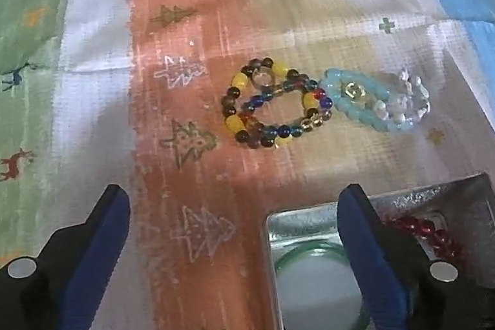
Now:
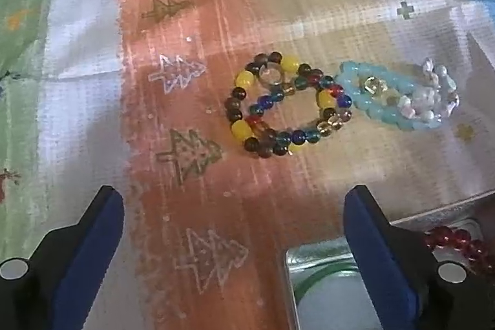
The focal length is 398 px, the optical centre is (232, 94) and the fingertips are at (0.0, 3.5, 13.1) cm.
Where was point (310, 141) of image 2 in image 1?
[293, 135]
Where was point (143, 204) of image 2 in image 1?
[145, 183]
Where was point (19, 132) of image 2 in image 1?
[35, 116]
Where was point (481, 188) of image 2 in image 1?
[445, 182]
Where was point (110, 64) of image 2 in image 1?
[120, 61]
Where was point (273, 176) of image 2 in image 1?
[261, 164]
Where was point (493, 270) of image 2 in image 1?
[455, 257]
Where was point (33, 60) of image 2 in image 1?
[50, 54]
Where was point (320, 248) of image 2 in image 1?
[299, 229]
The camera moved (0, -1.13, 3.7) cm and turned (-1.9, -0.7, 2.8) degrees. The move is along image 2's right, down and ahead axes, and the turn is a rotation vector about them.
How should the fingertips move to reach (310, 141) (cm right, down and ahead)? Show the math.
Same point in image 1: (293, 135)
Lens distortion: small
With the camera's turn undone = (293, 135) rotated by (1.9, 0.7, -2.8) degrees = (299, 119)
Shift in y = 119 − 141 = -22 px
Pixels from centre = 119 − 94 = 25 px
Depth = (focal length × move down − pixels from centre × move ahead) ÷ shift = (398 × (-1.13) − 25 × 3.7) ÷ (-22) = (-449.74 − 92.5) ÷ (-22) = -542.24 ÷ (-22) = 24.6 cm
Right of the camera = (x − centre x) × depth ÷ focal length = (310 − 232) × 24.6 ÷ 398 = 4.8 cm
Down from the camera = (y − centre y) × depth ÷ focal length = (141 − 94) × 24.6 ÷ 398 = 2.9 cm
Offset = (right, down, depth) − fingertips = (4.8, 2.9, 24.6) − (0.0, 3.5, 13.1) = (4.8, -0.6, 11.5) cm
If I closed now, would that point be between the fingertips? no
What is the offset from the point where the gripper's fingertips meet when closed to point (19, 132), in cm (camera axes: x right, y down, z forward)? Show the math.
Same point in image 1: (35, 116)
Lens distortion: too large to triangulate
Depth ≈ 25.6 cm
Right of the camera ≈ -15.3 cm
Down from the camera ≈ 2.7 cm
Offset = (right, down, depth) − fingertips = (-15.3, 2.7, 25.6) − (0.0, 3.5, 13.1) = (-15.3, -0.8, 12.5) cm
If I closed now, would that point be between the fingertips? no
